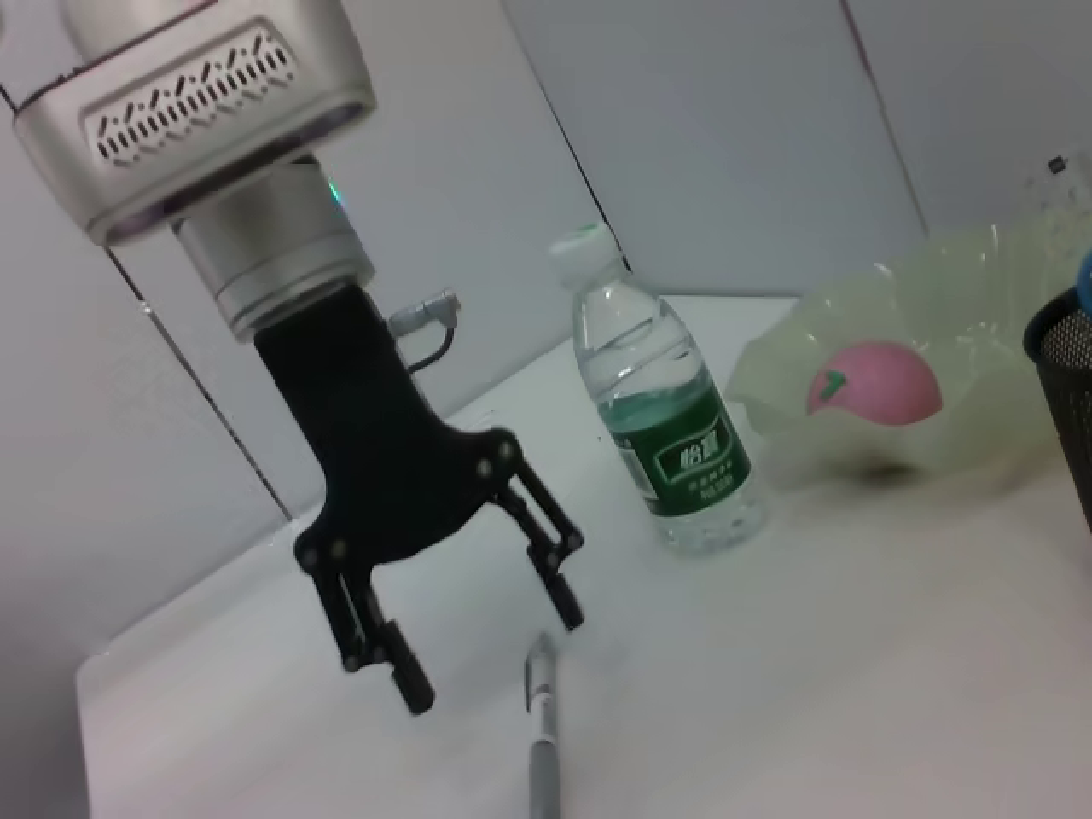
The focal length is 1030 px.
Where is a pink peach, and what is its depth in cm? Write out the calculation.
Position in the image: (876, 383)
Endpoints: (813, 383), (937, 383)
Apparent size = 937 - 813 = 124 px
Physical size ~ 6.0 cm
Distance = focal length * physical size / apparent size = 1030 * 6.0 / 124 = 49.8 cm
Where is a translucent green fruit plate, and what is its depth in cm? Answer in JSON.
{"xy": [973, 306], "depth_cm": 60.4}
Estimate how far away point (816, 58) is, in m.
0.661
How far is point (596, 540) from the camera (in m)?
0.614
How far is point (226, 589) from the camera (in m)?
0.830
